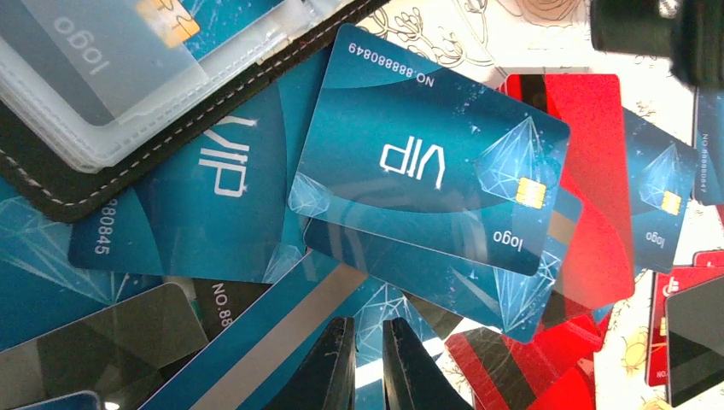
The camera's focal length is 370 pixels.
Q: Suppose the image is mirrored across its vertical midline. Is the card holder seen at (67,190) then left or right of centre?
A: right
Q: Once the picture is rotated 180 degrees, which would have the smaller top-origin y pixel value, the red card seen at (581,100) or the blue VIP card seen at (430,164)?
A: the blue VIP card
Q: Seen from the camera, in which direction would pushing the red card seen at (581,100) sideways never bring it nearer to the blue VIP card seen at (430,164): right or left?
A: right
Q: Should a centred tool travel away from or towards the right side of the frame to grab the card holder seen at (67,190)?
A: away from
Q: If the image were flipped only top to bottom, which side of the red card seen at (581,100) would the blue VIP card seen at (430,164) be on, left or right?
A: left
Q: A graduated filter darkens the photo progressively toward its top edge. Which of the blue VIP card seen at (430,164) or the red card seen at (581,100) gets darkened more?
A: the red card
